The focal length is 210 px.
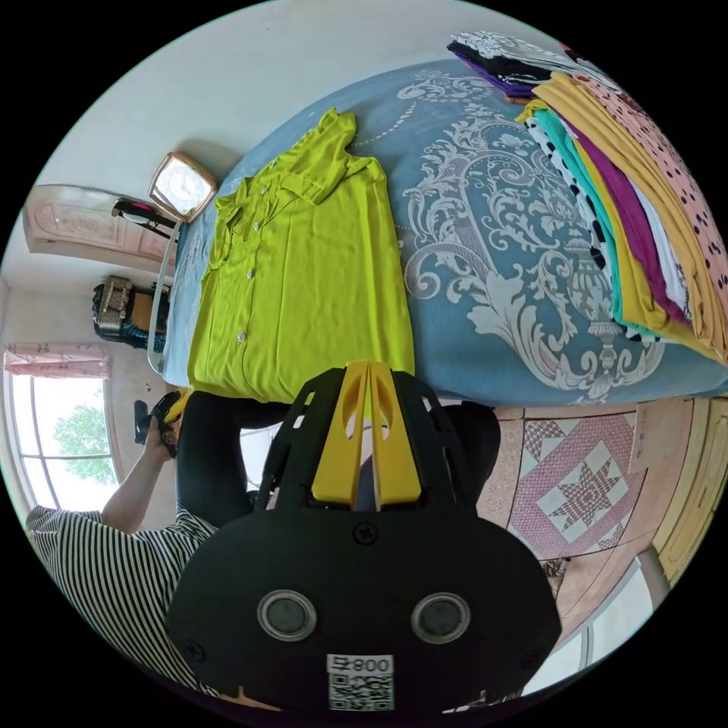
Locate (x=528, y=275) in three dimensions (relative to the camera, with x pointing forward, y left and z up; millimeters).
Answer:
(170, -169, 97)

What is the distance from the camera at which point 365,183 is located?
10.19 inches

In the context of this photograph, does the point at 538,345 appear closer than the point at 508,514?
Yes

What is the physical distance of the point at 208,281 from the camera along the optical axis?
1.743 ft

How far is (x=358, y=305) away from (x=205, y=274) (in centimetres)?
63.4

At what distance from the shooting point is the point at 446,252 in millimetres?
216

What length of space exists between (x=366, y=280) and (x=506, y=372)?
7.77 inches

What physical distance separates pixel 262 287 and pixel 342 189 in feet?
0.793

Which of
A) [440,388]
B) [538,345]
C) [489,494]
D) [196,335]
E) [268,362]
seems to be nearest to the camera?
[538,345]

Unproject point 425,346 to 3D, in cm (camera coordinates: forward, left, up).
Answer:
(22.1, -6.3, 2.5)

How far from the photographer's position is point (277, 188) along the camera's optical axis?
399 mm

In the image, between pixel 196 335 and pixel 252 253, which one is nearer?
pixel 252 253

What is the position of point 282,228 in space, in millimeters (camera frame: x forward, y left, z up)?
(370, 177, 296)

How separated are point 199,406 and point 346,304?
1.660ft

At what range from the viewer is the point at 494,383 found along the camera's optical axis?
194 millimetres

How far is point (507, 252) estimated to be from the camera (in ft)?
0.593

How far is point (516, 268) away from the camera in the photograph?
0.176 meters

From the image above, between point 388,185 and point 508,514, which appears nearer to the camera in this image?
point 388,185

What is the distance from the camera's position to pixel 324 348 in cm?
28.4

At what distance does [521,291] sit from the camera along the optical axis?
0.173 meters

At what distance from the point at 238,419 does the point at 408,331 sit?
55.9 cm

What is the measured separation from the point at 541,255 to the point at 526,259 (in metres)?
0.020

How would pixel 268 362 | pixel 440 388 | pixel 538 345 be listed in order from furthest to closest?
pixel 268 362 > pixel 440 388 > pixel 538 345
